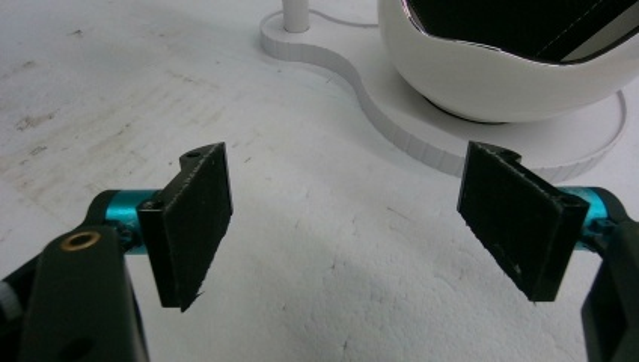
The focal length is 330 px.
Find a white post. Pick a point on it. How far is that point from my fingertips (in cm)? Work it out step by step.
Where the fingertips would meet: at (344, 199), depth ≈ 11.2 cm
White post: at (291, 26), depth ≈ 24.9 cm
Ahead = object depth - fingertip depth = 24.9 - 11.2 = 13.7 cm
Right of the fingertips ≈ -3.0 cm
Down from the fingertips ≈ -12.4 cm
Total distance = √(ahead² + right² + down²) = √(13.7² + (-3.0)² + (-12.4)²) = 18.7 cm
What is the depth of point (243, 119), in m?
0.210
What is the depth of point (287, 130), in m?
0.205
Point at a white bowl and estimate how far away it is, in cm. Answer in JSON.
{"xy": [492, 86], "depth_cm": 14.2}
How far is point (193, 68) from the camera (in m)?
0.246
